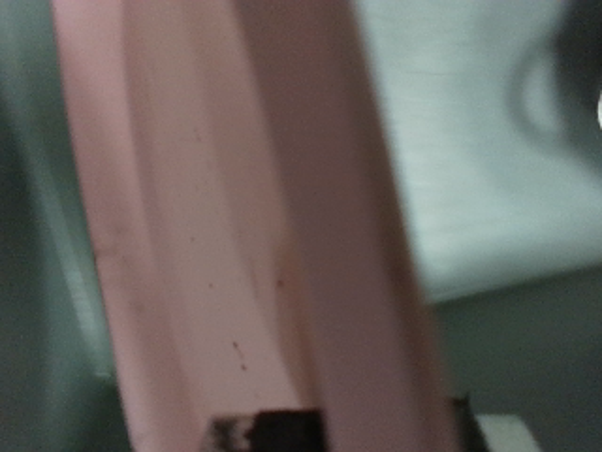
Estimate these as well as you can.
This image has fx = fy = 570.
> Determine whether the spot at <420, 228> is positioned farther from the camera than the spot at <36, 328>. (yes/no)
Yes
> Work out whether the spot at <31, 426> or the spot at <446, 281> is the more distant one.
The spot at <446, 281>
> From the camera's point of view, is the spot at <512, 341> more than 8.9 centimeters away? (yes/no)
Yes
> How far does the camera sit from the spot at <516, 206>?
22.9 centimeters
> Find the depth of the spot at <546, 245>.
23.3 centimeters
